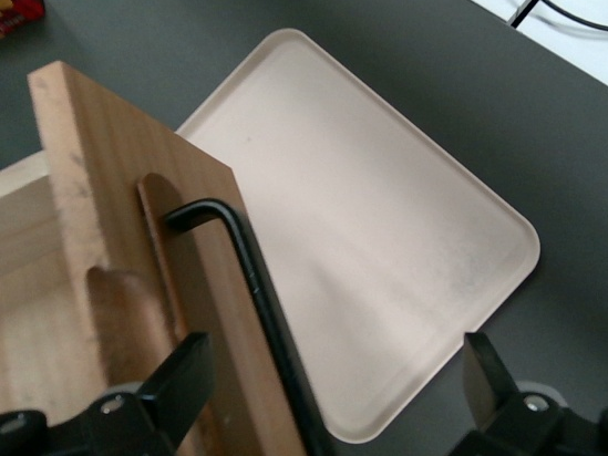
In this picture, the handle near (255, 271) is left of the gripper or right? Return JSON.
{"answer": "left"}
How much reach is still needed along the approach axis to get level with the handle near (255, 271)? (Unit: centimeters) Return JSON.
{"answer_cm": 2.0}
